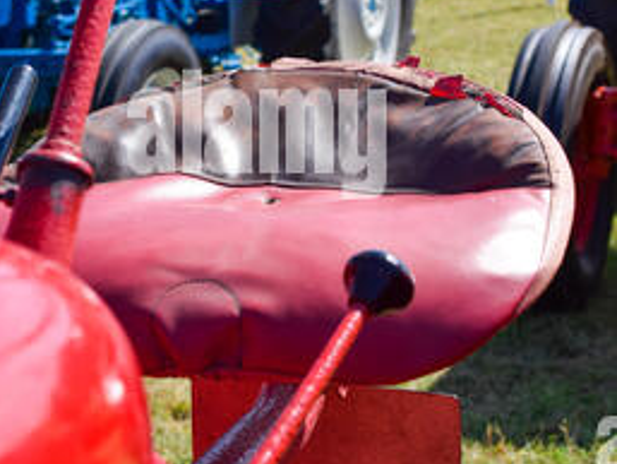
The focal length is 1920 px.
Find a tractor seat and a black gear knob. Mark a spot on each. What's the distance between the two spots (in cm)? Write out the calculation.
Tractor seat: pixel (310, 215), depth ≈ 141.5 cm
Black gear knob: pixel (378, 282), depth ≈ 128.9 cm
Offset in the image plane ≈ 5.9 cm
Depth offset = 141.5 − 128.9 = 12.6 cm
Straight-line distance = √(offset in the image plane² + depth offset²) = √(5.9² + 12.6²) = 13.9 cm
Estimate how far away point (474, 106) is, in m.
1.51
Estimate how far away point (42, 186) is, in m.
1.19
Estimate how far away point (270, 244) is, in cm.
138.8
